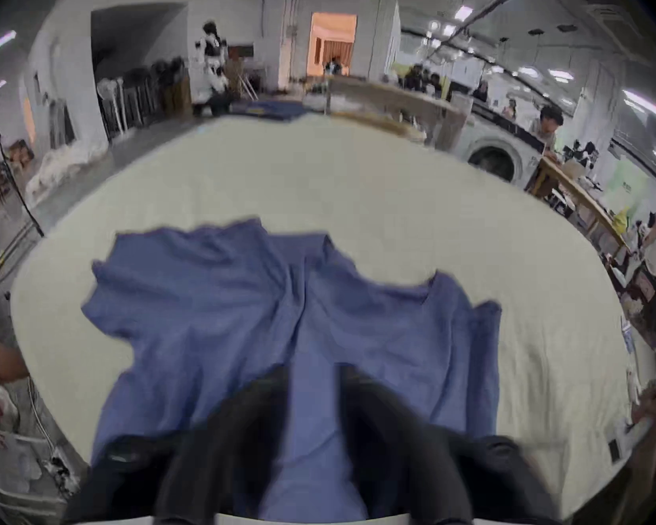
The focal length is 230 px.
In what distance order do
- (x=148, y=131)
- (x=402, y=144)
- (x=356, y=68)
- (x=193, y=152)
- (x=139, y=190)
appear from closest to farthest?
(x=139, y=190) < (x=193, y=152) < (x=402, y=144) < (x=148, y=131) < (x=356, y=68)

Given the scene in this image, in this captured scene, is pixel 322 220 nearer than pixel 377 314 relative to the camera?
No

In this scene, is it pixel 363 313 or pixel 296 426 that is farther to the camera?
pixel 363 313

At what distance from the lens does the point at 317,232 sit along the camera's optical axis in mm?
294

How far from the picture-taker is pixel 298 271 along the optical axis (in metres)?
0.26

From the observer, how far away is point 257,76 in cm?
382.8

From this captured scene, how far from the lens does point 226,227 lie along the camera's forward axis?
27.5 centimetres

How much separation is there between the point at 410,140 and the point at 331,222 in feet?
2.31

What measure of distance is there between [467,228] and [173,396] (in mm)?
521

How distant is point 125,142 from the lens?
2.04 m

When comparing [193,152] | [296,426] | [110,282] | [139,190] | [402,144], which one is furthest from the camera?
[402,144]

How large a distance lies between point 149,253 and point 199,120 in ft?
11.47

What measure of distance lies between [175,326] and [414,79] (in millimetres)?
2874

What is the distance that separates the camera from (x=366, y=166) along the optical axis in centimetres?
49.7

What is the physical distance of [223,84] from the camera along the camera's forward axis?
235.2 cm

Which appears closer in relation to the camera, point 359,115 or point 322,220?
point 322,220

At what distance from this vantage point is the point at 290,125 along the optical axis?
2.117 ft

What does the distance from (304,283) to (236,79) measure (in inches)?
180.68

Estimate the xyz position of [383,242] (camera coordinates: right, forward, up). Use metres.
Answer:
(0.080, 0.319, 0.028)

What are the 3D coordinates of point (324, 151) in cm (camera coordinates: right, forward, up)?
(-0.5, 51.5, 27.3)

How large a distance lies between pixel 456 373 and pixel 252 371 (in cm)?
20.9

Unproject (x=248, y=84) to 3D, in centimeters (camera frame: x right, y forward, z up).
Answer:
(-140.4, 318.0, 334.9)

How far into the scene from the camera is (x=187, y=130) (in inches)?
88.30
